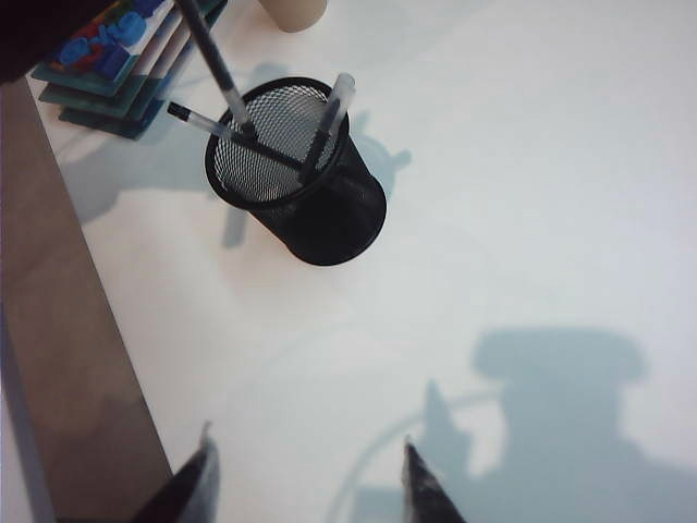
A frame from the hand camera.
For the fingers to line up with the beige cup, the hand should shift 5.0 cm to the left.
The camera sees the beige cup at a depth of 44.8 cm.
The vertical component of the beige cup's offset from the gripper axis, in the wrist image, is 3.1 cm up.
